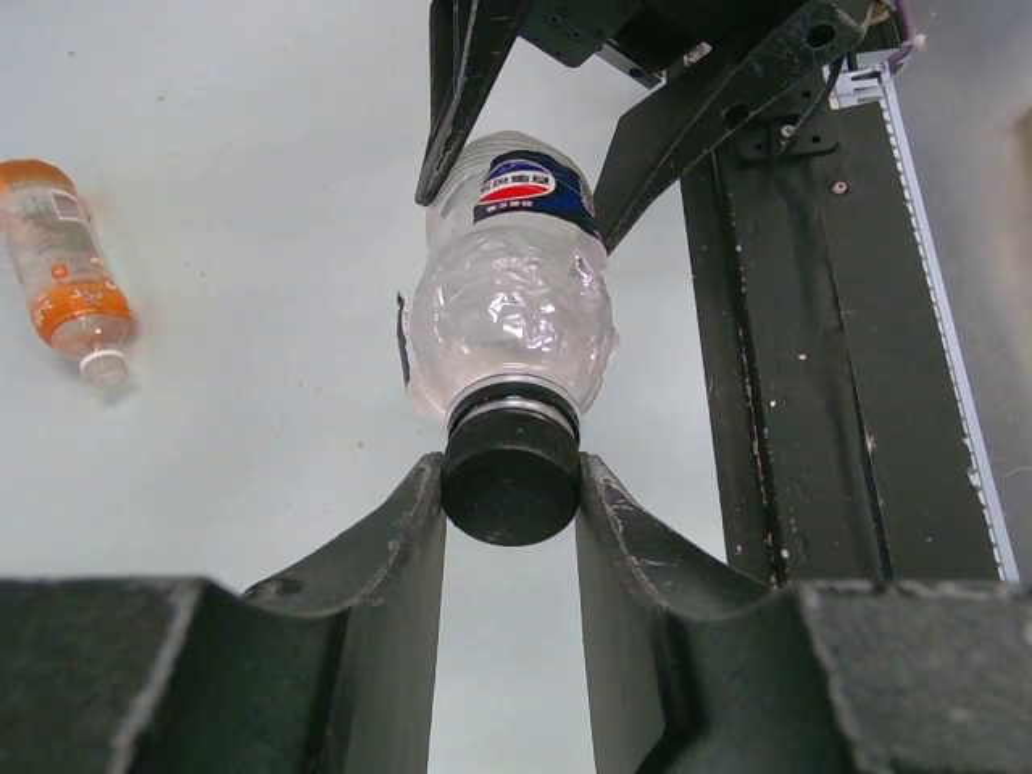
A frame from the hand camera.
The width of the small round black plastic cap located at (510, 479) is 2.8 centimetres.
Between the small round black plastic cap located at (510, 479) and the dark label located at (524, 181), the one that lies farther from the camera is the dark label.
